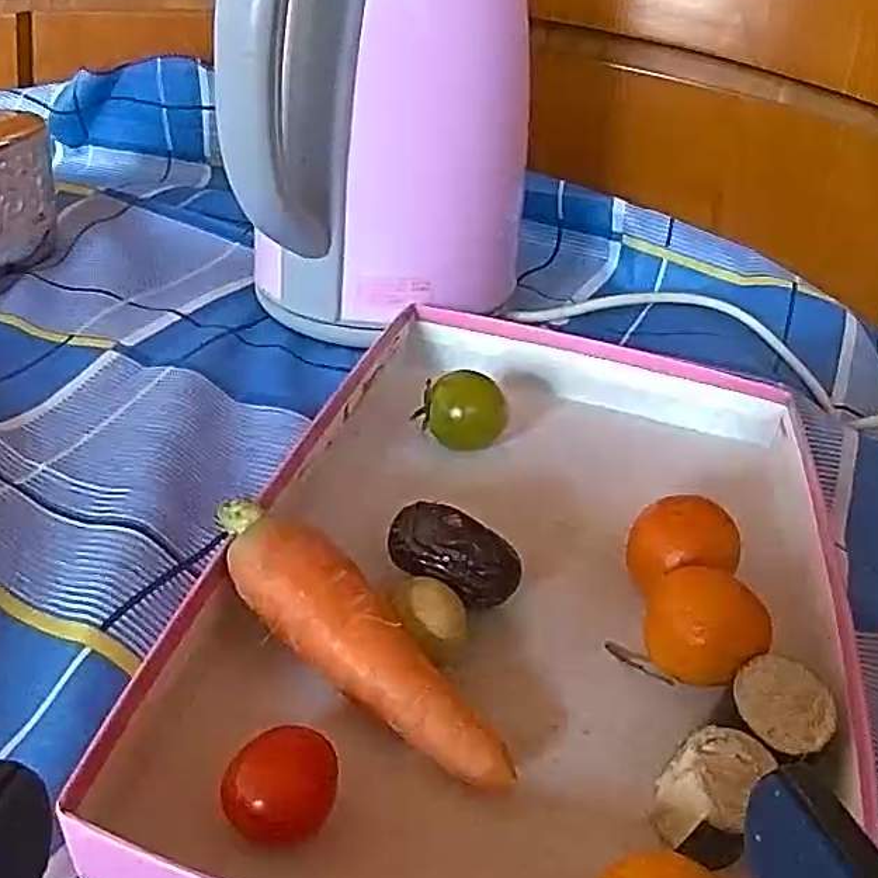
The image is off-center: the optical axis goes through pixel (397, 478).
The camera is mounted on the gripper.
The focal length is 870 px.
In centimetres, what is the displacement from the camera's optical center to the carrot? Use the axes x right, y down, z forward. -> (-2.5, 1.7, 22.3)
